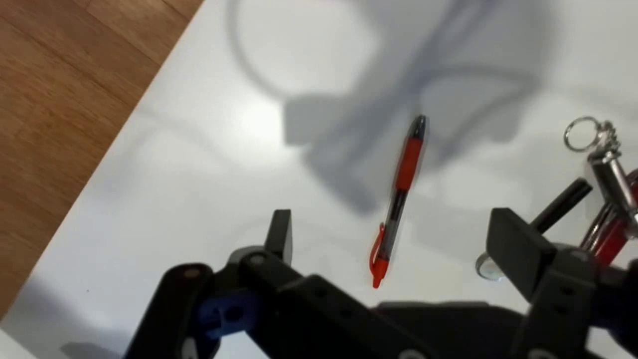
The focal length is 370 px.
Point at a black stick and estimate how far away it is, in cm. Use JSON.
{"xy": [563, 202], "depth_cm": 30.3}
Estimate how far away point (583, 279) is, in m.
0.099
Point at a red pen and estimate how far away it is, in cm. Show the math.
Location: (398, 202)
Edges: (372, 284), (423, 115)
Apparent size = √((423 - 372)² + (284 - 115)²) = 177 px
Real size ≈ 15.3 cm
Depth = focal length · real size / apparent size = 370 · 15.3 / 177 = 32.0 cm
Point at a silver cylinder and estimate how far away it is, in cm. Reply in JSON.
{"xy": [610, 176], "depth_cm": 29.1}
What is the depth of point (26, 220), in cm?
113.1
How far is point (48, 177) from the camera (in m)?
1.090
